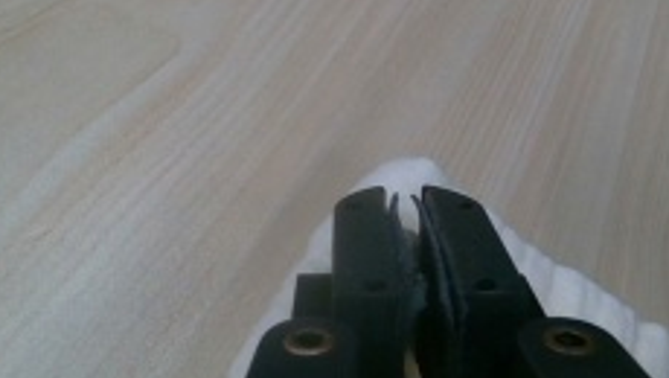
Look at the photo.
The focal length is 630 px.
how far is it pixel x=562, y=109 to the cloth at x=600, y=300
7.1 cm
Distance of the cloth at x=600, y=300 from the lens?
16.3 cm
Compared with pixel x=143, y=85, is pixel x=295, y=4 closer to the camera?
no
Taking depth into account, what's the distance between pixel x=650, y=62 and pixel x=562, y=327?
20.8 cm
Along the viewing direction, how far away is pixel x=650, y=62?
24.4 cm
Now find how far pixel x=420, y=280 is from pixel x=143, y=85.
9.2 cm
